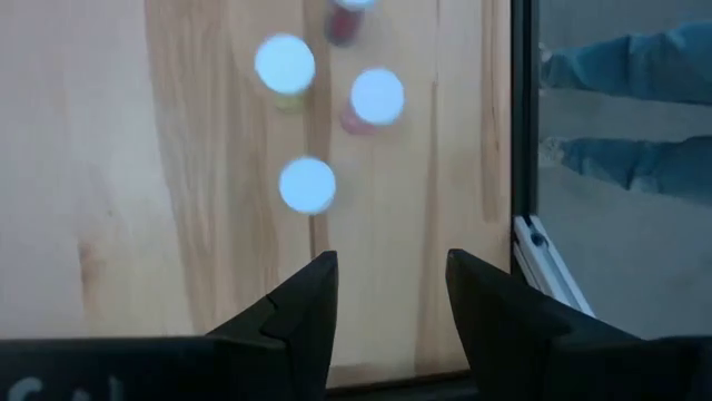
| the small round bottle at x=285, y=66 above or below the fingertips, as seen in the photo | above |
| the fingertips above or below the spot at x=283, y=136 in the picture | below |
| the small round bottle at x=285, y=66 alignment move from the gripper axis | left: 44 millimeters, up: 58 millimeters |
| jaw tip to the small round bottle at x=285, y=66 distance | 105 millimeters |
